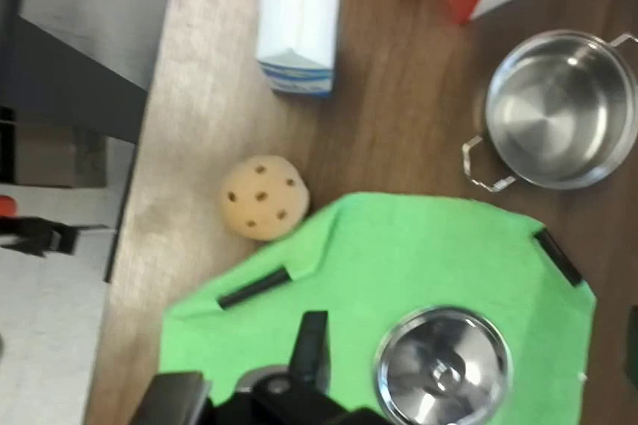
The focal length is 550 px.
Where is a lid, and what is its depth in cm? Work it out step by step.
Location: (442, 371)
Opposite edges: (375, 372), (508, 372)
Span in pixels = 508 - 375 = 133 px
Physical span ≈ 9.4 cm
Distance = focal length * physical span / span in pixels = 550 * 9.4 / 133 = 38.9 cm
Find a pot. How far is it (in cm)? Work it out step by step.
Location: (564, 101)
Opposite edges: (531, 183), (594, 37)
Span in pixels = sqrt((594 - 531)^2 + (183 - 37)^2) = 159 px
Physical span ≈ 9.9 cm
Distance = focal length * physical span / span in pixels = 550 * 9.9 / 159 = 34.2 cm
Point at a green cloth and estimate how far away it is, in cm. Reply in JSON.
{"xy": [389, 255], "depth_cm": 37.4}
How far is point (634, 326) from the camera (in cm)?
15.7
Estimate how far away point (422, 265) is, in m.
0.377
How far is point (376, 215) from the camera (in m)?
0.370
